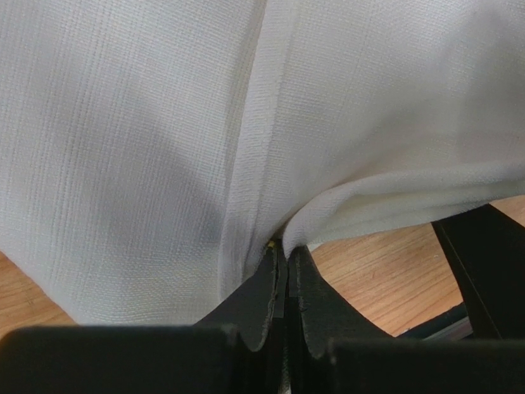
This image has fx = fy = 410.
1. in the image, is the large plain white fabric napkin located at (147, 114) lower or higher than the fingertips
Higher.
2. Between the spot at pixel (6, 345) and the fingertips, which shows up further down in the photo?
The spot at pixel (6, 345).
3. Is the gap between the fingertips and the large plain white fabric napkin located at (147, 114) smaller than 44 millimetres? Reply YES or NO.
NO.
